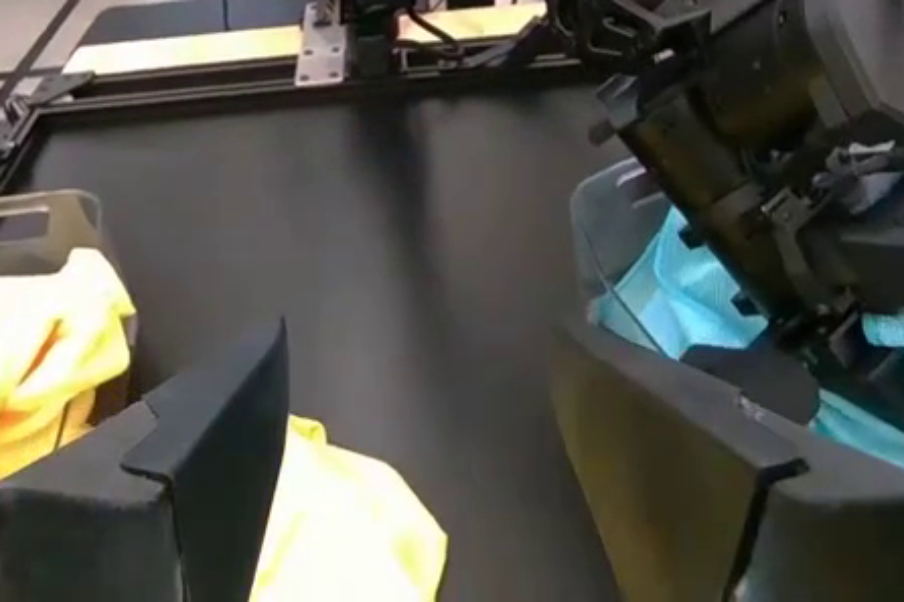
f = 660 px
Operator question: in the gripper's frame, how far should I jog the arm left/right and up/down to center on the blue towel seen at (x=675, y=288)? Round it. 17 centimeters right / 10 centimeters down.
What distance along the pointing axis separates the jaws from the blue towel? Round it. 25 centimeters.
